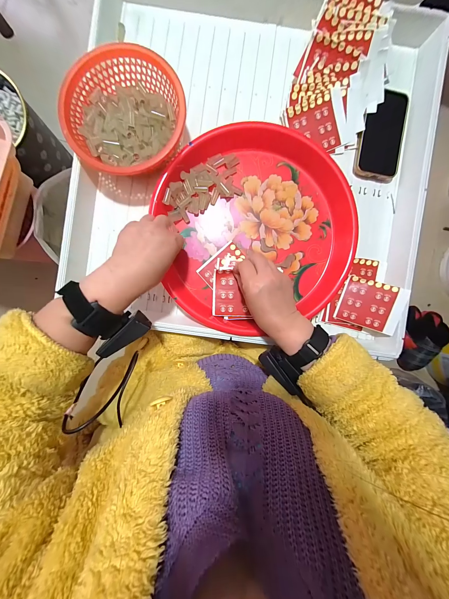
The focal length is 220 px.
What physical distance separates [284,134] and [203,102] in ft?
0.51

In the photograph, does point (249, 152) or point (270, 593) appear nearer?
point (270, 593)

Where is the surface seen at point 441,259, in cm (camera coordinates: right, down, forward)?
(89.6, -16.6, 91.6)

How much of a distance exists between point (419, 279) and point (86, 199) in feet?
3.97

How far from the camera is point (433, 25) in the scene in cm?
38.1

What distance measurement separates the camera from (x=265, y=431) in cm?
21.3

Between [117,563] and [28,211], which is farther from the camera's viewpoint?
[28,211]

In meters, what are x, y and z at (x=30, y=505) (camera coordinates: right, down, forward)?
(-0.132, 0.139, 0.150)

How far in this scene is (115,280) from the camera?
0.25 metres

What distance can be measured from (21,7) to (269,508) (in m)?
1.57

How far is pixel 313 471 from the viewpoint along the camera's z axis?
0.625 feet

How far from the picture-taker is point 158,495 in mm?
149

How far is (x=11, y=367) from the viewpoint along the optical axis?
0.21 m

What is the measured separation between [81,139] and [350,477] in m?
0.53

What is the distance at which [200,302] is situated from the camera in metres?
0.39

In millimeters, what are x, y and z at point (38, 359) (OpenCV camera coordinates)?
(-179, 58, 213)

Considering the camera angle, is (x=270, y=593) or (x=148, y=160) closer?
(x=270, y=593)

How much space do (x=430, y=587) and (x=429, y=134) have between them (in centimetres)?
55.0

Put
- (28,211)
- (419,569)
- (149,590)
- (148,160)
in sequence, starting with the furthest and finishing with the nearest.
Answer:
(28,211), (148,160), (419,569), (149,590)

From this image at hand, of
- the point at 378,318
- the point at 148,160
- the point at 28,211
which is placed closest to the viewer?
the point at 148,160

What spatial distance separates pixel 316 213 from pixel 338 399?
0.982ft

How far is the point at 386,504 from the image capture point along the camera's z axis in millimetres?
184

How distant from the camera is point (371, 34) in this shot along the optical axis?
0.34m
